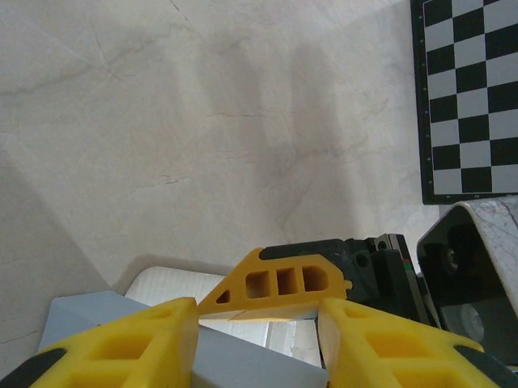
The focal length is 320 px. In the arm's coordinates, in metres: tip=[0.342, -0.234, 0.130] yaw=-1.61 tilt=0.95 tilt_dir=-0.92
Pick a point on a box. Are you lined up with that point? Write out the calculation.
Box: at (235, 356)
Where the gripper would land if lowered vertically: (103, 275)
Offset right in the image ≈ 0.000 m
Offset up in the image ≈ -0.014 m
Image right, in the arm's axes = (cos(yaw), sin(yaw)) = (cos(-1.61), sin(-1.61)) = (-0.039, -0.999)
Image up, in the arm's axes = (-sin(yaw), cos(yaw)) = (0.999, -0.039)
Move = offset right × image right + offset up × image up = 0.000 × (-0.039, -0.999) + (-0.014) × (0.999, -0.039) = (-0.014, 0.001) m
Goal = tip + move = (0.342, -0.234) + (-0.014, 0.001) = (0.328, -0.233) m
Length of the move = √((-0.014)² + 0.001²) = 0.014 m
Lined up (within 0.02 m)? 0.014 < 0.02, so yes
